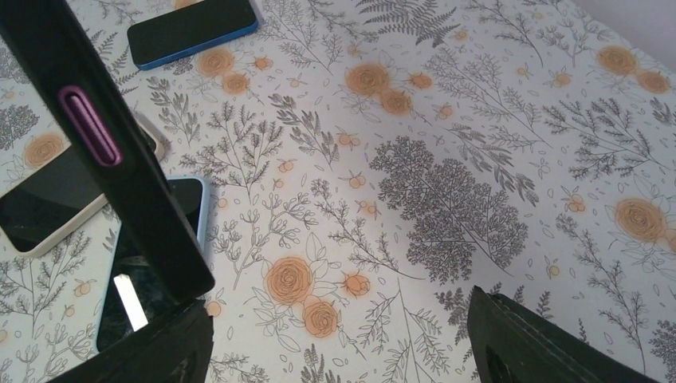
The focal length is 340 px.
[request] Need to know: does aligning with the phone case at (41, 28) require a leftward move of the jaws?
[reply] Yep.
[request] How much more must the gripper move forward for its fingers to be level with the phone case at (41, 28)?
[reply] 0.2 inches.
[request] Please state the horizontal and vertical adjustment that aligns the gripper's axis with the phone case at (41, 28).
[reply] 2.5 inches left; 2.9 inches up.
